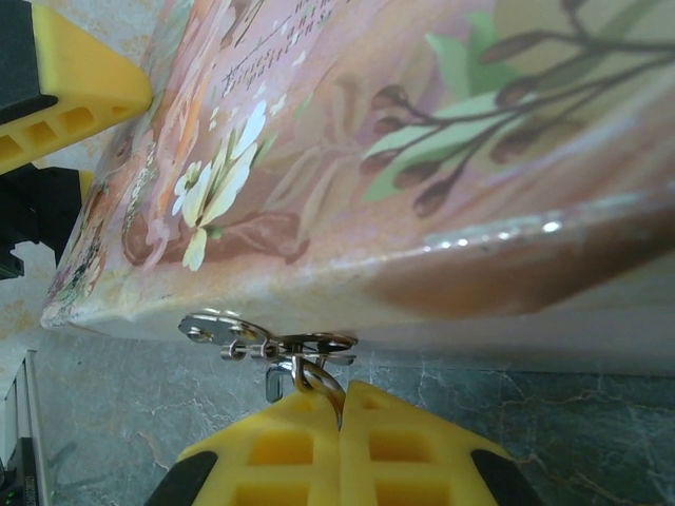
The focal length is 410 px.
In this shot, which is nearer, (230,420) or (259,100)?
(259,100)

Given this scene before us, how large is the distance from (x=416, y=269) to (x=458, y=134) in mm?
14

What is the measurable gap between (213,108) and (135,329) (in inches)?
2.26

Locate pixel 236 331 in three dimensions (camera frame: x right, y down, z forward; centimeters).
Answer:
(-2.0, 1.5, 7.7)

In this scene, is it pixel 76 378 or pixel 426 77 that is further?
pixel 76 378

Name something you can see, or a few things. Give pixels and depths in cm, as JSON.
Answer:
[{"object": "pink tin", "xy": [422, 158], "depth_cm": 4.4}]

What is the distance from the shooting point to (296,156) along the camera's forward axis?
6.2 centimetres

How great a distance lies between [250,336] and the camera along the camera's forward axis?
79 millimetres

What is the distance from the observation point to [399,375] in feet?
0.448

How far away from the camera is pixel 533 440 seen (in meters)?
0.102

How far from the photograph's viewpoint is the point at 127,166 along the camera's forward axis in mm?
139

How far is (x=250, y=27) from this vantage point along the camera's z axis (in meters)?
0.098

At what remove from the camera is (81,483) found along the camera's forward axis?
0.957ft

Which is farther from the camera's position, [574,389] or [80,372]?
[80,372]

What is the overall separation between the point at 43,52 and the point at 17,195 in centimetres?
11.0

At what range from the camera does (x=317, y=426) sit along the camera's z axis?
72 millimetres

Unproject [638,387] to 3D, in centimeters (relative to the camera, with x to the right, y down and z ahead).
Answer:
(6.6, 3.1, 9.1)

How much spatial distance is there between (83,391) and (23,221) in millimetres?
218
